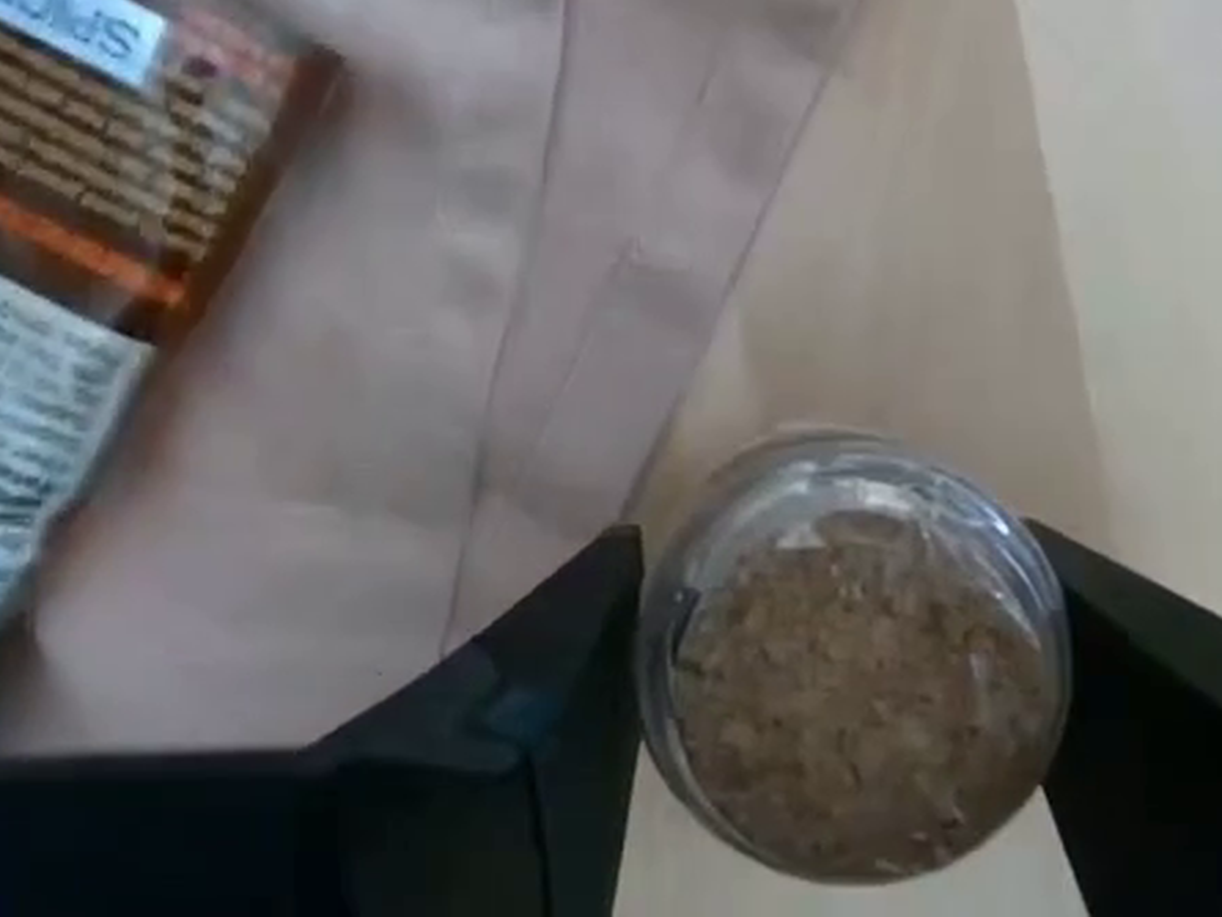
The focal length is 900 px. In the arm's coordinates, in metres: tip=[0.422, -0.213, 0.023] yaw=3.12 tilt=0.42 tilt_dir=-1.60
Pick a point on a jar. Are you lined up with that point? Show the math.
Jar: pixel (849, 649)
Where the gripper would land: (819, 573)
Gap right in the image ≈ -0.001 m
Gap up in the image ≈ -0.002 m
Image right, in the arm's axes = (cos(yaw), sin(yaw)) = (cos(3.12), sin(3.12)) = (-1.000, 0.022)
Image up, in the arm's axes = (-sin(yaw), cos(yaw)) = (-0.022, -1.000)
Move = gap right * image right + gap up * image up = -0.001 * (-1.000, 0.022) + (-0.002) * (-0.022, -1.000) = (0.001, 0.002) m
Goal = tip + move = (0.422, -0.213) + (0.001, 0.002) = (0.423, -0.211) m
Distance to move = sqrt(0.001^2 + 0.002^2) = 0.002 m
Lined up (within 0.02 m)? 0.002 < 0.02, so yes
